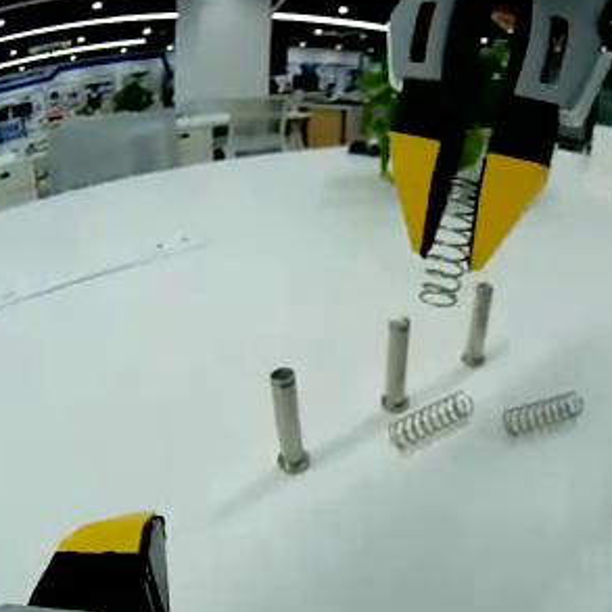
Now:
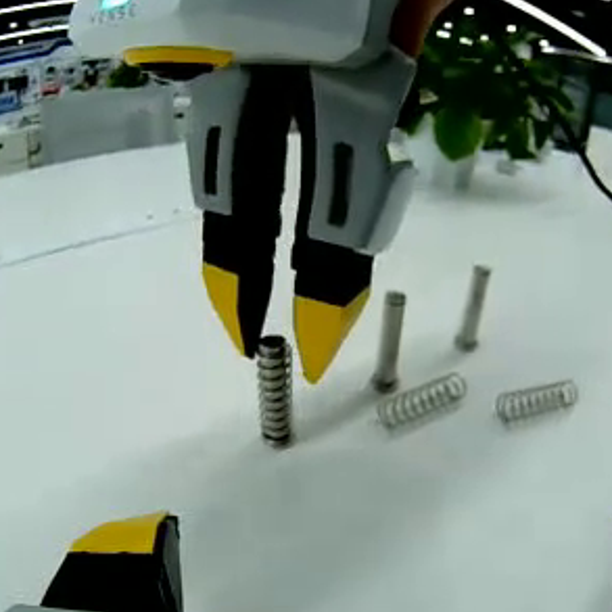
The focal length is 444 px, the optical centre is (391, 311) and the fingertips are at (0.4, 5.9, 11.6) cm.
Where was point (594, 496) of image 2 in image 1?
[602, 506]
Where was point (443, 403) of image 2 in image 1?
[451, 420]
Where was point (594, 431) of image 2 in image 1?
[600, 440]
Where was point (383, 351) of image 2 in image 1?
[391, 374]
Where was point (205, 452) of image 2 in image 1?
[221, 479]
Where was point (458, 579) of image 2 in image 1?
[470, 592]
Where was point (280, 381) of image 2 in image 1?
[292, 406]
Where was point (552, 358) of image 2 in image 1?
[558, 369]
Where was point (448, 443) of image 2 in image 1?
[457, 459]
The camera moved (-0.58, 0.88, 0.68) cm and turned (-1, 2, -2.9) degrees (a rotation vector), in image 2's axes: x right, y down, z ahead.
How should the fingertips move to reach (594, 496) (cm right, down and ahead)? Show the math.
Match in image 1: (602, 506)
Lens distortion: too large to triangulate
Estimated depth ≈ 19.8 cm
Right of the camera ≈ 10.4 cm
Down from the camera ≈ 9.5 cm
Offset = (right, down, depth) − fingertips = (10.4, 9.5, 19.8) − (0.4, 5.9, 11.6) = (10.0, 3.6, 8.2) cm
Between the fingers? no
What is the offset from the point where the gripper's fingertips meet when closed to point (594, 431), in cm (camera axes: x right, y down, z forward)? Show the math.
Match in image 1: (600, 440)
Lens distortion: too large to triangulate
Estimated depth ≈ 24.3 cm
Right of the camera ≈ 12.3 cm
Down from the camera ≈ 7.3 cm
Offset = (right, down, depth) − fingertips = (12.3, 7.3, 24.3) − (0.4, 5.9, 11.6) = (11.9, 1.4, 12.7) cm
Between the fingers? no
